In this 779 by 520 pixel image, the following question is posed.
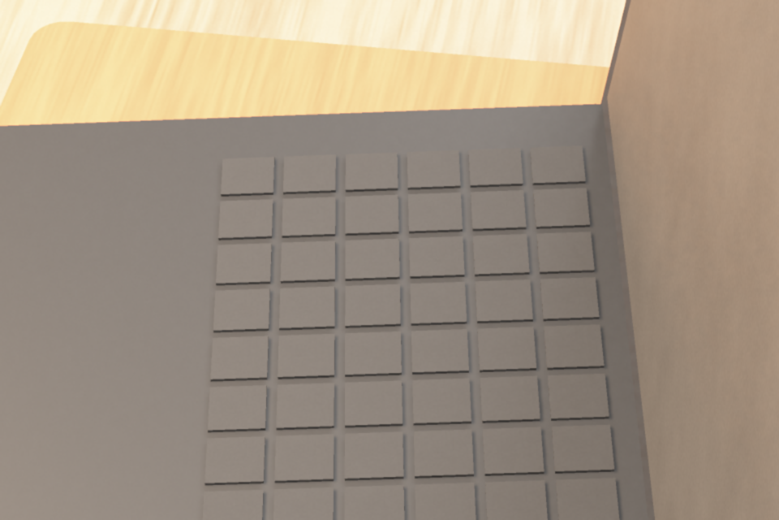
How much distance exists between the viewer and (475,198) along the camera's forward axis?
0.733 meters

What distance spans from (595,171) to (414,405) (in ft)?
0.359

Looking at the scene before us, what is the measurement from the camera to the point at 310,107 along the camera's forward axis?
785 mm

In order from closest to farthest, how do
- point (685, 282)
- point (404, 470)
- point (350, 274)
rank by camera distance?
1. point (685, 282)
2. point (404, 470)
3. point (350, 274)

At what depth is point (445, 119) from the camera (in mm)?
760

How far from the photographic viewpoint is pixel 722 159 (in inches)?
23.16

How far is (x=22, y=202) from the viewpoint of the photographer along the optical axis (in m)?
0.741

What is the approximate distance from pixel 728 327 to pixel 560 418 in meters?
0.109

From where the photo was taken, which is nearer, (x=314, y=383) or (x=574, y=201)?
(x=314, y=383)

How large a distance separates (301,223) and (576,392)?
106mm

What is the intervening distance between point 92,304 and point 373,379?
0.290ft

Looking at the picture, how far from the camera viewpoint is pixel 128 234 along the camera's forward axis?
2.392 feet

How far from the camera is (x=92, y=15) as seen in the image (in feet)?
2.701

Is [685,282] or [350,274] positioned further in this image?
[350,274]

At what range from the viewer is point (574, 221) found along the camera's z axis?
0.724 metres

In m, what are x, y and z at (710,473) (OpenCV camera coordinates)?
(0.076, 0.051, 0.575)

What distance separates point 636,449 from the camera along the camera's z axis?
0.661 meters

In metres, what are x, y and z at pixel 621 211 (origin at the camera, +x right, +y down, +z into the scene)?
(0.068, -0.014, 0.714)

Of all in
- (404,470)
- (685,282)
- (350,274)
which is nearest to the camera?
(685,282)

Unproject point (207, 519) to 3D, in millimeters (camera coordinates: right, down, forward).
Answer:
(-49, 69, 649)

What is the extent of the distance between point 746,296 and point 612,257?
16.1 centimetres

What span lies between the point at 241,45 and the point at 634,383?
0.675ft
